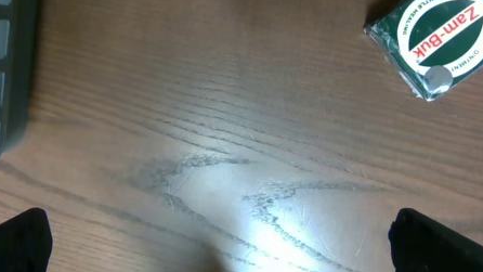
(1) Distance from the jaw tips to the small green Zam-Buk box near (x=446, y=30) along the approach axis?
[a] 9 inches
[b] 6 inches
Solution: b
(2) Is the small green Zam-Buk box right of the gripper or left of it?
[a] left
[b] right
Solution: b
